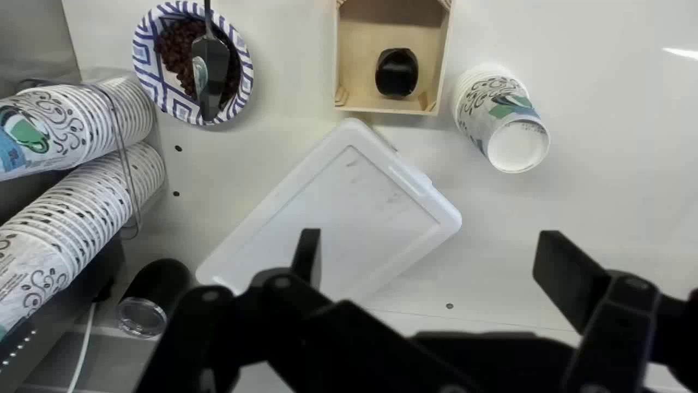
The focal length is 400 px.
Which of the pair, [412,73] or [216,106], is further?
[216,106]

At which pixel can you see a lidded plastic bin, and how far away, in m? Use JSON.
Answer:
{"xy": [349, 218], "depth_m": 0.499}

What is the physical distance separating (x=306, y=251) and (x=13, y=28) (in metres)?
0.52

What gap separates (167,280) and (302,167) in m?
0.34

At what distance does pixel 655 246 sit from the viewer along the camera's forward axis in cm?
62.4

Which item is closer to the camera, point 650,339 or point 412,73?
point 650,339

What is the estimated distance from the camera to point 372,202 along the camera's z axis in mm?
486

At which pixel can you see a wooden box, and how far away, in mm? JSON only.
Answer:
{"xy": [356, 60], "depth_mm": 510}

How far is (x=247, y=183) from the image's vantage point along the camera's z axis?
0.62 m

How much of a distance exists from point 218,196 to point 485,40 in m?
0.44

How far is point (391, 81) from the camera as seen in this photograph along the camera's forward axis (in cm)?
48.2

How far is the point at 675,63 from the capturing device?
0.49 meters

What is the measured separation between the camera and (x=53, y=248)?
0.41 m

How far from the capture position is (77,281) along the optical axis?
54.3 centimetres

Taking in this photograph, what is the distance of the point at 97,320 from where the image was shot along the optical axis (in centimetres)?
70.9

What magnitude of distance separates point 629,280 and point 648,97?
521 millimetres

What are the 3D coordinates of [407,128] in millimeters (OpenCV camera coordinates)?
(76, -97, 555)

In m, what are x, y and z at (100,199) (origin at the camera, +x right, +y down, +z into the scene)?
(-0.299, 0.002, 0.476)

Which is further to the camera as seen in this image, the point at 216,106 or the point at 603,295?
the point at 216,106
